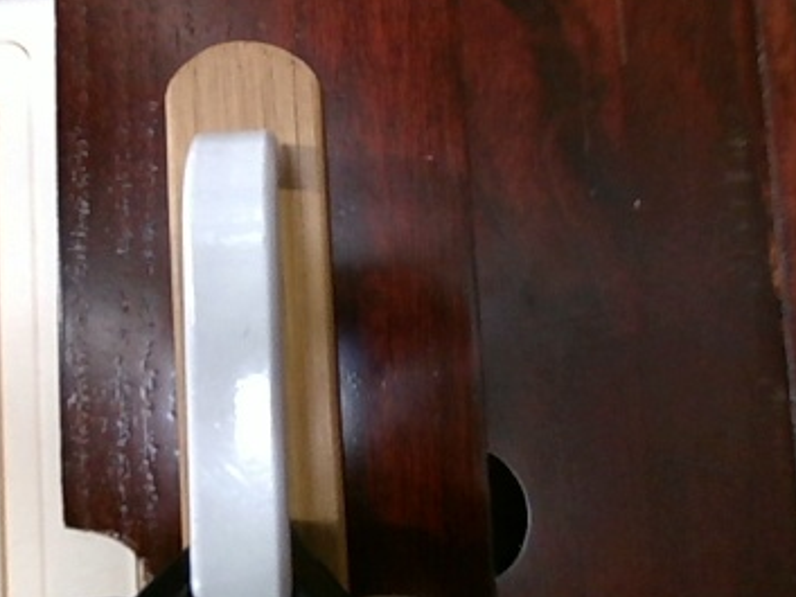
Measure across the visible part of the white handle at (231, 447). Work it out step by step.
Actual size ≈ 1.3 cm
Opposite edges: (188, 449), (283, 446)
Apparent size = √((283 − 188)² + (449 − 446)²) = 95 px
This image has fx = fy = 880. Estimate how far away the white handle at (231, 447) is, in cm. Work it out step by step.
Depth = focal length × actual size / apparent size = 880 × 1.3 / 95 = 12.0 cm
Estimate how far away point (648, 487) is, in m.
0.253
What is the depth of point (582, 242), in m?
0.257
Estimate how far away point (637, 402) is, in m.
0.254
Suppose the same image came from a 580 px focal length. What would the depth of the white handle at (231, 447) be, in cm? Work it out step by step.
Depth = focal length × actual size / apparent size = 580 × 1.3 / 95 = 7.9 cm
